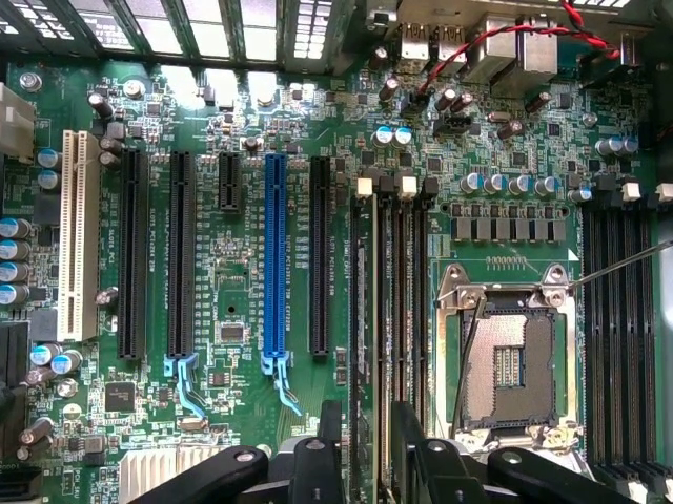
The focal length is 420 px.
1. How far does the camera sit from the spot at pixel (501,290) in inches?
8.1 inches
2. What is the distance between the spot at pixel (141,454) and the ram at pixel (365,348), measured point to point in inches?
4.3 inches
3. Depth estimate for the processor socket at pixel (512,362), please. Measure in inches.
8.1 inches
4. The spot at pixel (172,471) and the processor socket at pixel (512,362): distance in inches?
6.5 inches
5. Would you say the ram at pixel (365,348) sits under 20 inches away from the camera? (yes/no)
yes
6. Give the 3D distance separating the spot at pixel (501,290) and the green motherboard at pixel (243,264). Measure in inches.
5.0 inches
